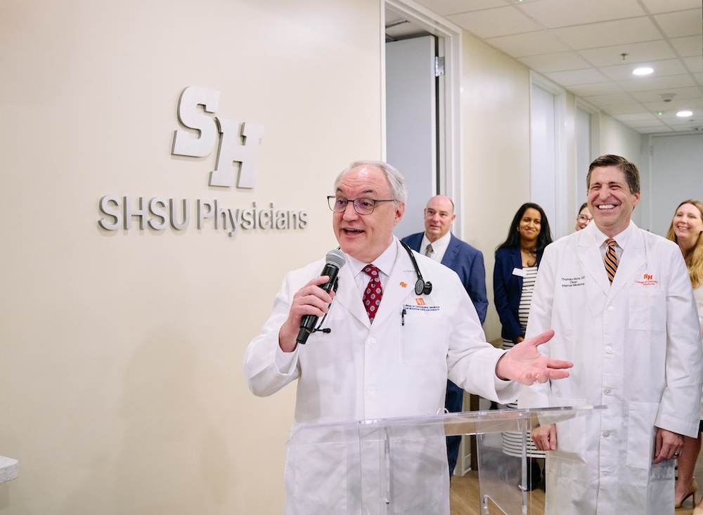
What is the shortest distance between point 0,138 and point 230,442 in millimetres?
1594

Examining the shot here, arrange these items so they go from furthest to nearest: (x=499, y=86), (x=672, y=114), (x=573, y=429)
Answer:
(x=672, y=114) > (x=499, y=86) > (x=573, y=429)

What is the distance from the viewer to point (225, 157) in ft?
9.27

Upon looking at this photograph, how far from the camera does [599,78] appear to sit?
683 centimetres

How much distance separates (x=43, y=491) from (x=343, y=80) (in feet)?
8.27

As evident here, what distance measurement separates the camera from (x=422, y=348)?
2012 millimetres

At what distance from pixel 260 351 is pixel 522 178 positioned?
16.0 feet

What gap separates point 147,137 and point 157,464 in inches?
50.9

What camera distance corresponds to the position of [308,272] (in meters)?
2.08

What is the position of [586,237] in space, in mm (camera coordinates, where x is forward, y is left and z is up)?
(2627, -956, 80)

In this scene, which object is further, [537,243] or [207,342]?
[537,243]

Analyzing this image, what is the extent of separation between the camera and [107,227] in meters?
2.34

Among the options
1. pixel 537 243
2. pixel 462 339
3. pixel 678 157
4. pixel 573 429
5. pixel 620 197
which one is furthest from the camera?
pixel 678 157

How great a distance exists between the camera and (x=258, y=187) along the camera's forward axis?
9.98 feet

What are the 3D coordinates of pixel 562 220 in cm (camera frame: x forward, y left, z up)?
(751, -245, 43)

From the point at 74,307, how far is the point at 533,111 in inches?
225

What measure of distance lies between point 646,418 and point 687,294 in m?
0.49

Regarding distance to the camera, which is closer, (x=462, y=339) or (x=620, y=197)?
(x=462, y=339)

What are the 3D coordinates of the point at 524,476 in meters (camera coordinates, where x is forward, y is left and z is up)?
(1.39, -0.37, -0.47)

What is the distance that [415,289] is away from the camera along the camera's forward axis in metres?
2.05

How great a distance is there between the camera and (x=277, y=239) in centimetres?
316

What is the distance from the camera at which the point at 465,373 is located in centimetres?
203

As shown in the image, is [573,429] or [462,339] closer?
[573,429]
